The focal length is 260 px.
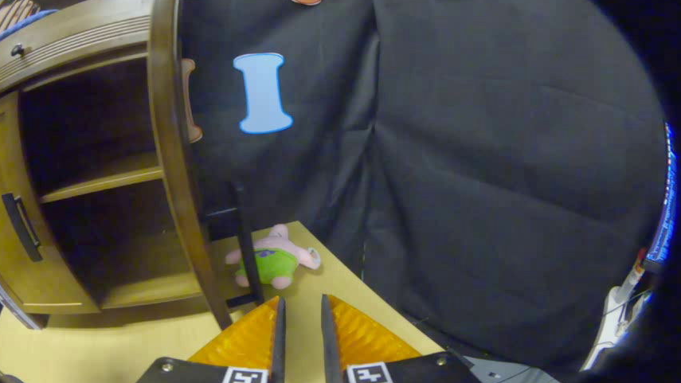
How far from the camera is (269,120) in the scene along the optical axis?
2.668ft

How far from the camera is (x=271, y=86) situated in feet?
2.578

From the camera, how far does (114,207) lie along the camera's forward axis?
0.500 m

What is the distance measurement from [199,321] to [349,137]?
0.868 metres

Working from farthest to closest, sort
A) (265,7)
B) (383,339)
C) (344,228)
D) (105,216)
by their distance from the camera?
1. (344,228)
2. (265,7)
3. (105,216)
4. (383,339)

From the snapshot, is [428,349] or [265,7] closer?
[428,349]

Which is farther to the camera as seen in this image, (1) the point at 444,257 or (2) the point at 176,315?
(1) the point at 444,257

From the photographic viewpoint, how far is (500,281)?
2.323 ft

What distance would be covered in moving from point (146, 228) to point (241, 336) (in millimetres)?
719

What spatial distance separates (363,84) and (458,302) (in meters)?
1.046

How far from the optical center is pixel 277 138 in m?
0.850

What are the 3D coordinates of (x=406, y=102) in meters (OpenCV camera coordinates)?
(0.259, -0.375, 0.893)

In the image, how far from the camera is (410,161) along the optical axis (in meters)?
0.931

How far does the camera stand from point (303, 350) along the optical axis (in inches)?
15.19

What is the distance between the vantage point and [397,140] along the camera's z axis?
96.1 cm

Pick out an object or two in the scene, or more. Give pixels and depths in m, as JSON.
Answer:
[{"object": "shelf", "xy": [103, 181], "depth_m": 0.267}, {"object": "black cloth wall", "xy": [502, 156], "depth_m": 0.667}]

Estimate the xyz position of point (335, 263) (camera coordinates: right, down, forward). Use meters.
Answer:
(-0.008, 0.223, 0.672)

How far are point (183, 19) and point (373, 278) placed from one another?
4.900 ft
